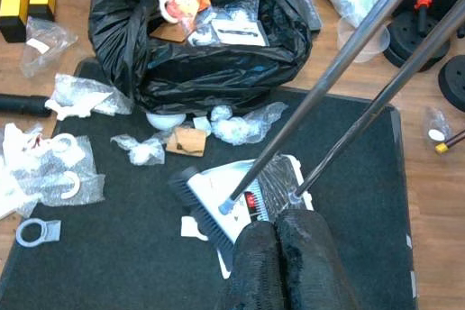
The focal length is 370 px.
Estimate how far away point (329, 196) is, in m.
0.93
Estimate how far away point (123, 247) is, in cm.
80.5
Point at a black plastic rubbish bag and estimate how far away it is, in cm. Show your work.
Pixel: (168, 77)
Opposite edges: (89, 34), (310, 34)
Apparent size = 310 − 89 = 221 px
True size ≈ 49.1 cm
Distance = focal length × true size / apparent size = 370 × 49.1 / 221 = 82.2 cm
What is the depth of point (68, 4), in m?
1.06
